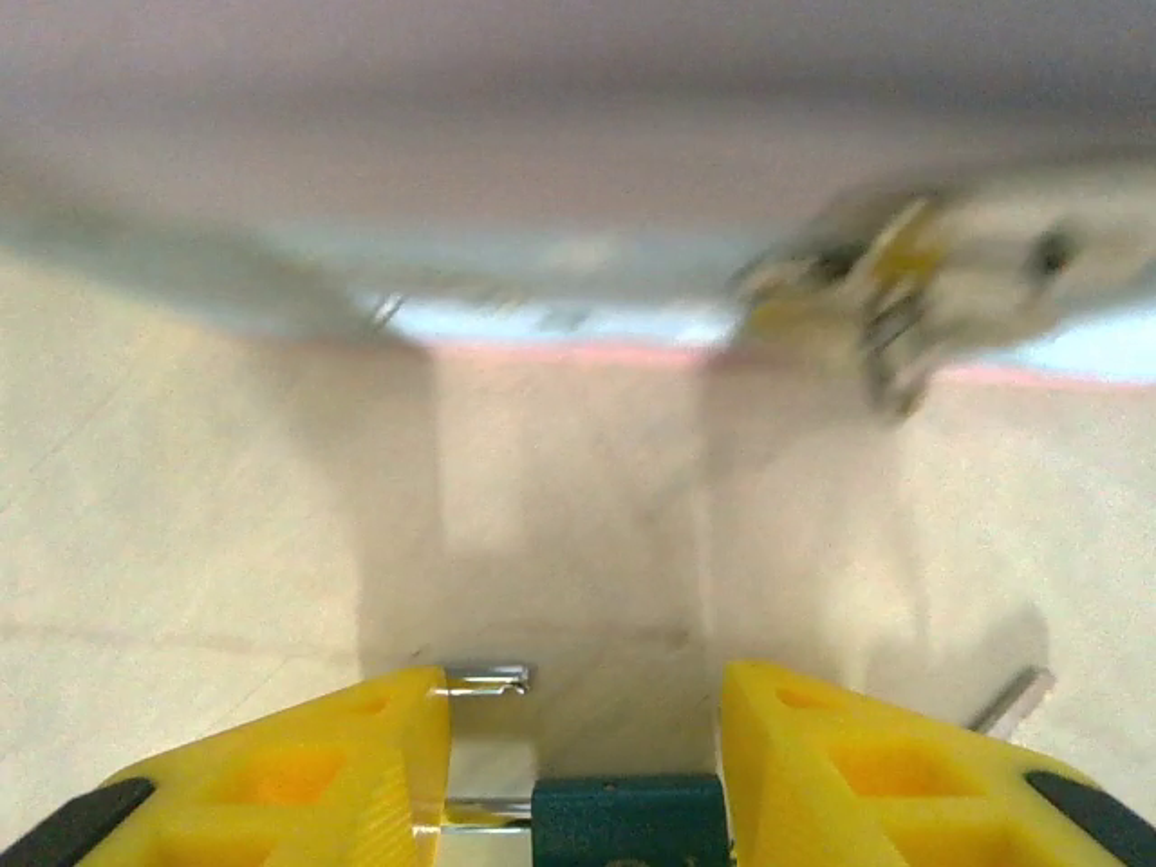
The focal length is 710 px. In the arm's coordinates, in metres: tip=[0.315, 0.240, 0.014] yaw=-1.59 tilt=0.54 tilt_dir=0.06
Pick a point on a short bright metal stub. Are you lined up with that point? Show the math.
Short bright metal stub: at (488, 681)
Where the gripper would land: (582, 696)
Gap right in the picture: about -0.013 m
Gap up in the picture: about 0.002 m
Picture right, in the arm's axes = (cos(yaw), sin(yaw)) = (cos(-1.59), sin(-1.59)) = (-0.019, -1.000)
Picture up, in the arm's axes = (-sin(yaw), cos(yaw)) = (1.000, -0.019)
Move = gap right * picture right + gap up * picture up = -0.013 * (-0.019, -1.000) + 0.002 * (1.000, -0.019) = (0.002, 0.013) m
Goal = tip + move = (0.315, 0.240) + (0.002, 0.013) = (0.317, 0.253) m
Distance to move = sqrt(0.002^2 + 0.013^2) = 0.013 m
Lined up (within 0.02 m)? 0.013 < 0.02, so yes
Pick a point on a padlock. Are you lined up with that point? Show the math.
Padlock: at (633, 804)
Where the gripper would land: (582, 696)
Gap right in the picture: about 0.006 m
Gap up in the picture: about -0.012 m
Picture right, in the arm's axes = (cos(yaw), sin(yaw)) = (cos(-1.59), sin(-1.59)) = (-0.019, -1.000)
Picture up, in the arm's axes = (-sin(yaw), cos(yaw)) = (1.000, -0.019)
Move = gap right * picture right + gap up * picture up = 0.006 * (-0.019, -1.000) + (-0.012) * (1.000, -0.019) = (-0.012, -0.006) m
Goal = tip + move = (0.315, 0.240) + (-0.012, -0.006) = (0.303, 0.234) m
Distance to move = sqrt((-0.012)^2 + (-0.006)^2) = 0.013 m
Lined up (within 0.02 m)? 0.013 < 0.02, so yes
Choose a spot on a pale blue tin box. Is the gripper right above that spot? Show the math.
Pale blue tin box: at (452, 217)
Where the gripper would land: (582, 696)
Gap right in the picture: about -0.018 m
Gap up in the picture: about 0.067 m
Picture right, in the arm's axes = (cos(yaw), sin(yaw)) = (cos(-1.59), sin(-1.59)) = (-0.019, -1.000)
Picture up, in the arm's axes = (-sin(yaw), cos(yaw)) = (1.000, -0.019)
Move = gap right * picture right + gap up * picture up = -0.018 * (-0.019, -1.000) + 0.067 * (1.000, -0.019) = (0.067, 0.017) m
Goal = tip + move = (0.315, 0.240) + (0.067, 0.017) = (0.382, 0.257) m
Distance to move = sqrt(0.067^2 + 0.017^2) = 0.069 m
Lined up (within 0.02 m)? 0.069 >= 0.02, so no
